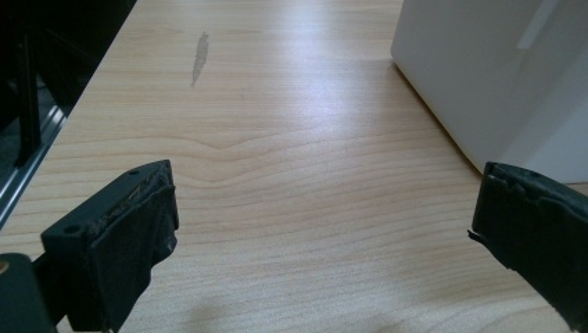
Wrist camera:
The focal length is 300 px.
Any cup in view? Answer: No
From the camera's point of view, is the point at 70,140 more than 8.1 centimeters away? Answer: Yes
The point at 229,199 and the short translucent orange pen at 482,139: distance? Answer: I don't see the short translucent orange pen anywhere in the frame.
